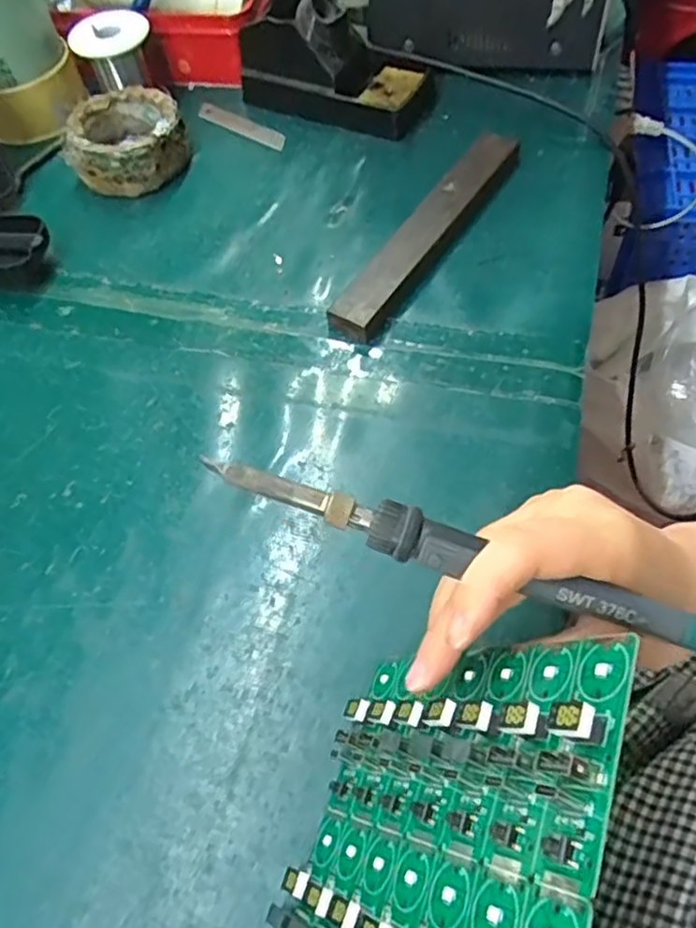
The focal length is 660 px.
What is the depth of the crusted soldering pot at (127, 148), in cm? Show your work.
Endpoints: (61, 145), (191, 145)
Real size ≈ 10.2 cm
Apparent size = 191 - 61 = 130 px
Distance = focal length · real size / apparent size = 660 · 10.2 / 130 = 51.8 cm
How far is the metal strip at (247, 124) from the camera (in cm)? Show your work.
Endpoints: (200, 108), (284, 144)
Real size ≈ 7.7 cm
Apparent size = √((284 - 200)² + (144 - 108)²) = 91 px
Distance = focal length · real size / apparent size = 660 · 7.7 / 91 = 55.8 cm
